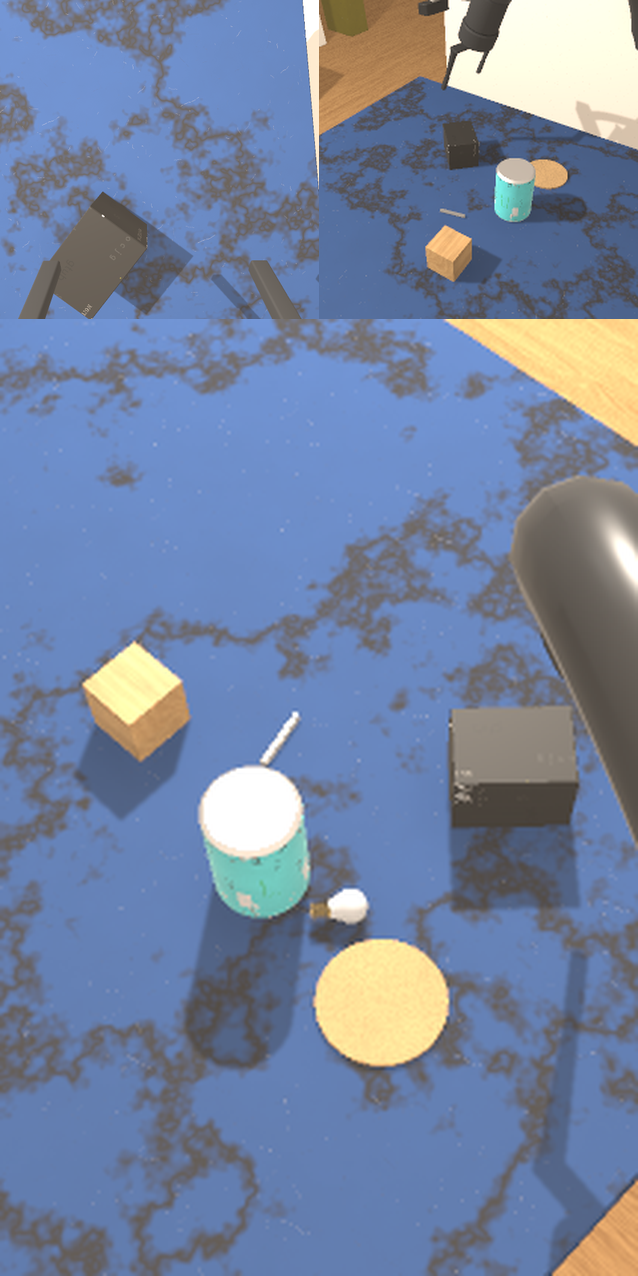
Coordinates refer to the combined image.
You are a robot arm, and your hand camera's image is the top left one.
Where along the depth axis is the spot at pixel [299, 257], counting from the camera?
A. 31.9cm B. 17.1cm C. 9.2cm
Answer: A
Which is farther away in this picture, the box located at [98, 255] or the spot at pixel [287, 235]?
A. the spot at pixel [287, 235] B. the box located at [98, 255]
Answer: A
If I drew a straight line from the spot at pixel [96, 283] to the spot at pixel [125, 109], how long would it be?
A. 40.8cm B. 19.1cm
Answer: B
